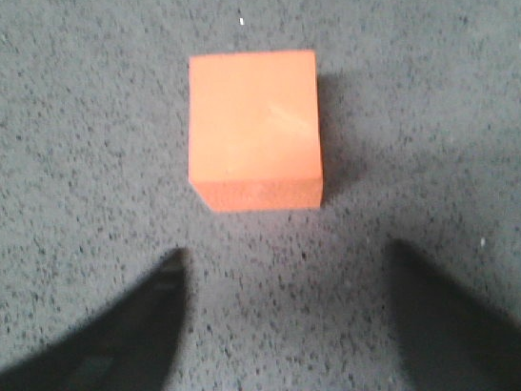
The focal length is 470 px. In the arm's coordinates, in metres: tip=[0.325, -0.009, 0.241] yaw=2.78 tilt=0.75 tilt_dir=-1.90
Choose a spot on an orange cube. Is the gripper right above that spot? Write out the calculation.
Orange cube: at (254, 150)
Spot straight below the gripper: (306, 314)
Offset right in the image ≈ -0.020 m
Offset up in the image ≈ 0.064 m
Image right, in the arm's axes = (cos(yaw), sin(yaw)) = (cos(2.78), sin(2.78)) = (-0.935, 0.354)
Image up, in the arm's axes = (-sin(yaw), cos(yaw)) = (-0.354, -0.935)
Move = offset right × image right + offset up × image up = -0.020 × (-0.935, 0.354) + 0.064 × (-0.354, -0.935) = (-0.004, -0.067) m
Target = tip + move = (0.325, -0.009) + (-0.004, -0.067) = (0.321, -0.076) m
Distance to move = √((-0.004)² + (-0.067)²) = 0.067 m
Lined up (within 0.02 m)? 0.067 ≥ 0.02, so no
